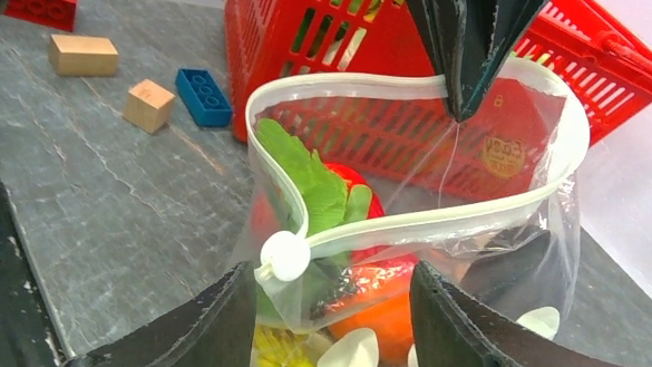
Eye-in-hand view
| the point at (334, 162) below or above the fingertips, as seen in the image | above |
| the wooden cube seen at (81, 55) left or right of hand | left |
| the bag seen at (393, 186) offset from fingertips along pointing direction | 0.121 m |
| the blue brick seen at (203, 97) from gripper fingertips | 0.363 m |
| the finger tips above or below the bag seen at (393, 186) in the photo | below |
